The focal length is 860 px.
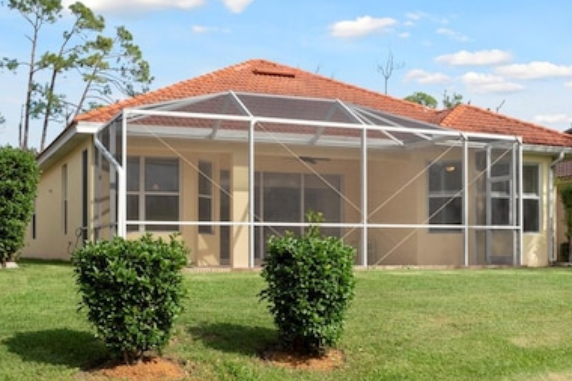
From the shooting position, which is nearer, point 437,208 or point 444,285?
point 444,285

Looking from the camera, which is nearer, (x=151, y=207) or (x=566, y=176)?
(x=151, y=207)

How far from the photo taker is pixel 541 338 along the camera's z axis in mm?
9607

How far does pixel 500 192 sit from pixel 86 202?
8167mm

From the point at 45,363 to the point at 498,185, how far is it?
11577 mm

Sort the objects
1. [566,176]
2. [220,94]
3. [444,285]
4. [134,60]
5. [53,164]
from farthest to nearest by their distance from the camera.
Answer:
[134,60]
[566,176]
[53,164]
[220,94]
[444,285]

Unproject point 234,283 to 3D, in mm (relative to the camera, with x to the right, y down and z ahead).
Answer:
(-730, 1314, 12070)

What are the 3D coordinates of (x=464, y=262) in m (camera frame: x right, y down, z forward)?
(3.44, 1.39, 16.43)

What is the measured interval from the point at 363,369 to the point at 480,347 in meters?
1.63

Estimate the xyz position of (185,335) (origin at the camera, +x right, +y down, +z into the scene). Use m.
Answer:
(-1.02, 1.47, 8.75)

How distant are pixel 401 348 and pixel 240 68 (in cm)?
1186

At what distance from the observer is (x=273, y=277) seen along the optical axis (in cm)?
838

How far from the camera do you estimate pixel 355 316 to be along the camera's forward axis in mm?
9876

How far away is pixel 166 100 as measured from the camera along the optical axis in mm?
16599

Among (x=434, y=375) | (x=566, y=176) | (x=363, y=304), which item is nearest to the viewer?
(x=434, y=375)

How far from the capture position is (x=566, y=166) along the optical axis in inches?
1097

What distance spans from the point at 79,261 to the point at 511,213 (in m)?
11.3

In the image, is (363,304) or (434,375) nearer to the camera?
(434,375)

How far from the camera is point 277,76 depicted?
19501 millimetres

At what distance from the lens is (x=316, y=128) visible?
16243mm

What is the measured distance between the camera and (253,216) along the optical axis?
15794mm

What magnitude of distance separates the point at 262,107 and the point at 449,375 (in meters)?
8.66

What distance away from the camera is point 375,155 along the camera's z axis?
17.6m
